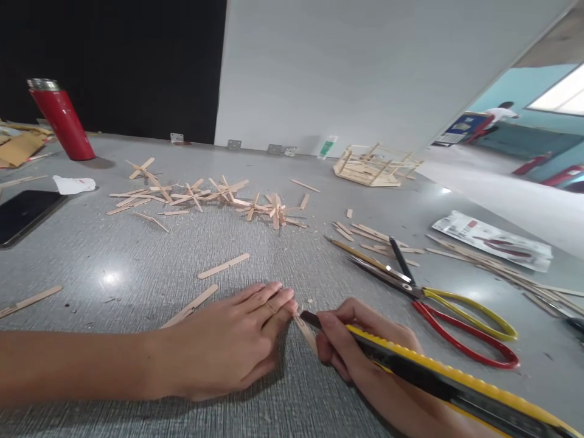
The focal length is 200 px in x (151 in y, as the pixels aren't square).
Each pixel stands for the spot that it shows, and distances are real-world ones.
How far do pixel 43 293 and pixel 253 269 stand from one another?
0.269m

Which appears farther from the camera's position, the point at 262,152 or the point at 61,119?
the point at 262,152

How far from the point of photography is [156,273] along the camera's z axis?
0.229 meters

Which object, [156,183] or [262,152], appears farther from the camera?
[262,152]

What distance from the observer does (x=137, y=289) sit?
0.203 m

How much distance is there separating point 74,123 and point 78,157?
10.9 cm

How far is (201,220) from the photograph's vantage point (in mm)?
345

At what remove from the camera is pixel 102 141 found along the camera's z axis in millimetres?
484

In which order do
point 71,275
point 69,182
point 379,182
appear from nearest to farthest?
point 71,275 < point 69,182 < point 379,182

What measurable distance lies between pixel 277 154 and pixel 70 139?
63.7 cm

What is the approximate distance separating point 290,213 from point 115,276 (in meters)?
0.354

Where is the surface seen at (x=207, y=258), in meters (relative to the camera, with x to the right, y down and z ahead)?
(-0.125, 0.081, 0.279)

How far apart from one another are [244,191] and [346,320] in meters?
0.376

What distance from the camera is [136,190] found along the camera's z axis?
1.143 ft

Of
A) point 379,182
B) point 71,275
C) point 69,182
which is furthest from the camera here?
point 379,182

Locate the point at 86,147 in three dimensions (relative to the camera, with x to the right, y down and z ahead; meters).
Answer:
(-0.515, -0.249, 0.369)

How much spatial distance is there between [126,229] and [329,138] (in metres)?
0.750

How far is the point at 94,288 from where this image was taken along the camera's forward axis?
0.182 m

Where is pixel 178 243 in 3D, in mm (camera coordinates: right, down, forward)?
(-177, 54, 282)

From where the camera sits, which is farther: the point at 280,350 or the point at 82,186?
the point at 82,186

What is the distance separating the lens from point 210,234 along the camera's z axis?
32.2 cm

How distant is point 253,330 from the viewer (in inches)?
7.28

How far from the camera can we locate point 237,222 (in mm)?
370
